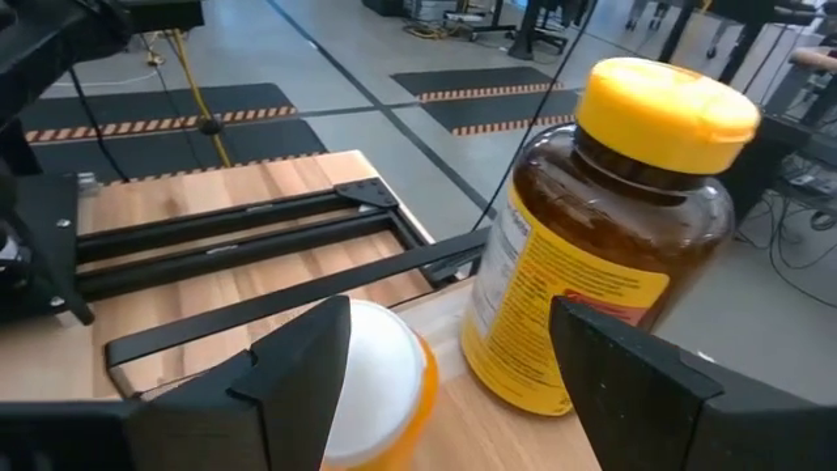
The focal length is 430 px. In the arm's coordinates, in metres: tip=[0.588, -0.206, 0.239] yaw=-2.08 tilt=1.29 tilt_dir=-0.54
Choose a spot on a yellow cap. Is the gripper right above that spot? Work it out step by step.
Yellow cap: pixel (667, 115)
Where the gripper would land: below the picture
Gap right in the picture ~ 0.051 m
Gap up in the picture ~ 0.032 m
Picture right, in the arm's axes = (cos(yaw), sin(yaw)) = (cos(-2.08), sin(-2.08)) = (-0.487, -0.873)
Picture up, in the arm's axes = (-sin(yaw), cos(yaw)) = (0.873, -0.487)
Move = gap right * picture right + gap up * picture up = 0.051 * (-0.487, -0.873) + 0.032 * (0.873, -0.487) = (0.003, -0.060) m
Goal = tip + move = (0.588, -0.206) + (0.003, -0.060) = (0.591, -0.266) m
Distance to move = sqrt(0.003**2 + (-0.060)**2) = 0.060 m
Lined up (within 0.02 m)? 0.060 >= 0.02, so no
